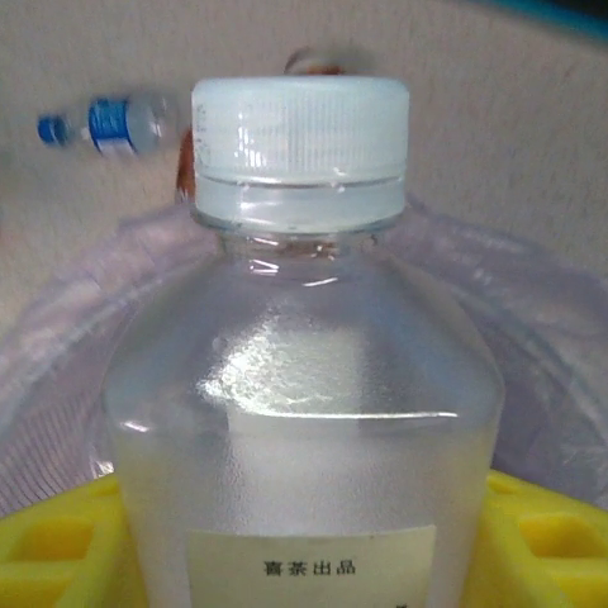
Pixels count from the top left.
> Report the longest visible dimension of the white cap. (Unit: cm) Roughly is fine.
3 centimetres
> How wide is the white cap from the gripper's point of view? (Unit: cm) Roughly is fine.
2 centimetres
> What width must the gripper clear to close on the plastic bottle at (x=132, y=126)?
Options: 3 centimetres | 6 centimetres
6 centimetres
> From where this photo was taken, how far away is the white cap?
Options: 6 centimetres | 4 centimetres
6 centimetres
